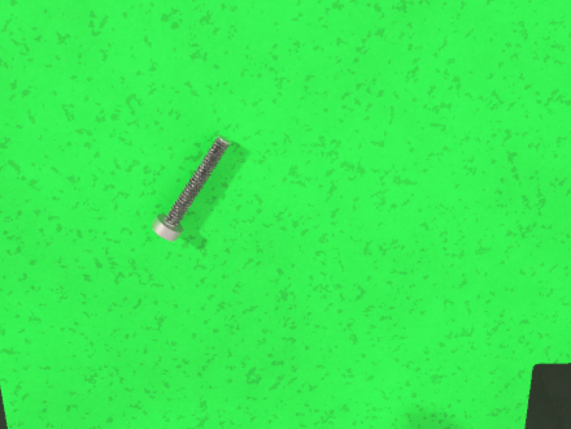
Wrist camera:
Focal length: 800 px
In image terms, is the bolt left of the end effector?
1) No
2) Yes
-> 2
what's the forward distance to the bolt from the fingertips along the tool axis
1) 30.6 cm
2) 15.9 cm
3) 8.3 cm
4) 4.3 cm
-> 3
